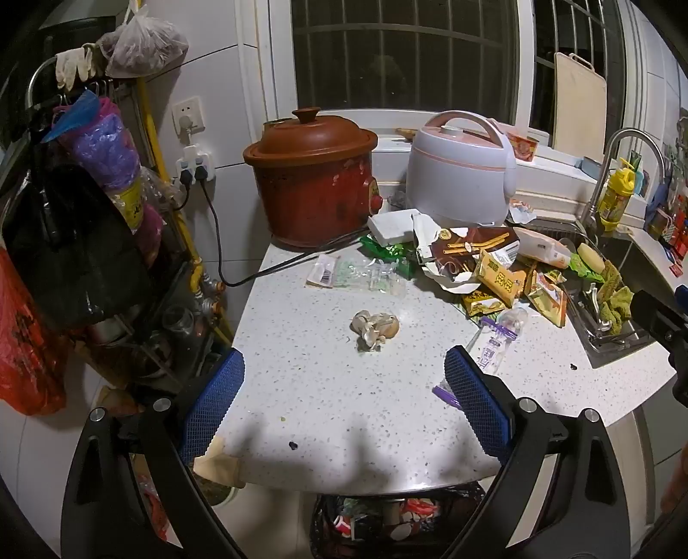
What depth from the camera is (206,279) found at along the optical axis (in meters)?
0.746

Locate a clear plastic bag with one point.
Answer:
(357, 274)

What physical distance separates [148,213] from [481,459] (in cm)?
69.3

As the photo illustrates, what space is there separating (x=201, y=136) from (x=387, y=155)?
45.0cm

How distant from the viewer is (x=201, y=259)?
2.467 feet

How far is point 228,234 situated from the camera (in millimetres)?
693

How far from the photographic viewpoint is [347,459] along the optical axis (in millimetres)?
219

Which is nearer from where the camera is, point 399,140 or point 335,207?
point 335,207

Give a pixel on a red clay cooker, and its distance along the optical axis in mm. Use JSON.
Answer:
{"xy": [311, 184], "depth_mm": 372}

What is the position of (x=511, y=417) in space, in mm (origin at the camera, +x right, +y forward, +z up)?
(50, 60, -41)

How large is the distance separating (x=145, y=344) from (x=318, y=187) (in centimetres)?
55.0

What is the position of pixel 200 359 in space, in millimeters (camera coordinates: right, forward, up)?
(-498, 780, -269)

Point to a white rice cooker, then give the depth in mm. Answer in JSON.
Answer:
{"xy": [462, 170], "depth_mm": 360}

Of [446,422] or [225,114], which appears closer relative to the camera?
[446,422]

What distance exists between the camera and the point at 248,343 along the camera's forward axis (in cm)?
33.0

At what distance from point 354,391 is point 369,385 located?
0.059ft

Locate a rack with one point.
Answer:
[32,84]

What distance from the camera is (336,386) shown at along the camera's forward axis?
0.282m

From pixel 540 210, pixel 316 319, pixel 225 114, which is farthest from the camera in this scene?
pixel 540 210

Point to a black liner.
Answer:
(399, 520)

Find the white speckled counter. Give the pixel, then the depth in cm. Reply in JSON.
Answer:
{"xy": [327, 412], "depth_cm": 25.9}

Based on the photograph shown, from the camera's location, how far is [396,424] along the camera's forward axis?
244mm

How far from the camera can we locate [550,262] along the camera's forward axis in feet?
1.075
